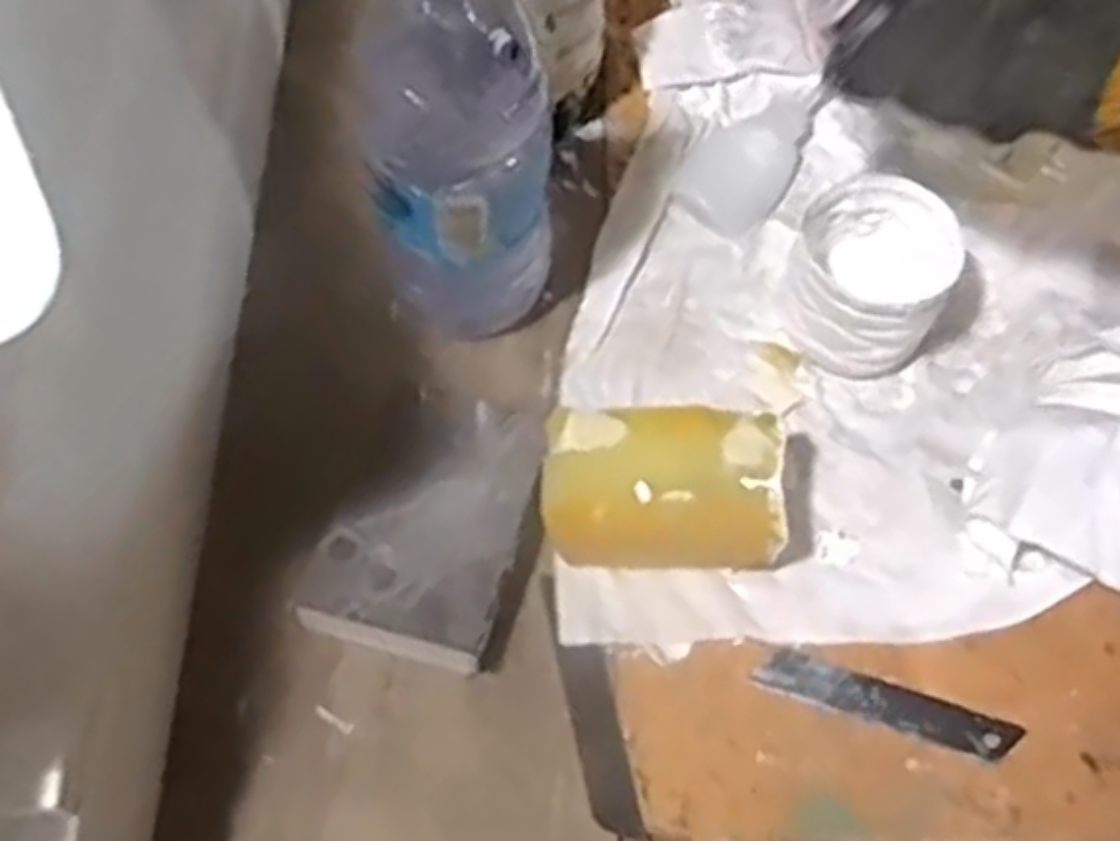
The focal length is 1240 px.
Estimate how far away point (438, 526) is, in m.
0.457
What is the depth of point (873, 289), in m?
0.479
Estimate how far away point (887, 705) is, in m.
0.464
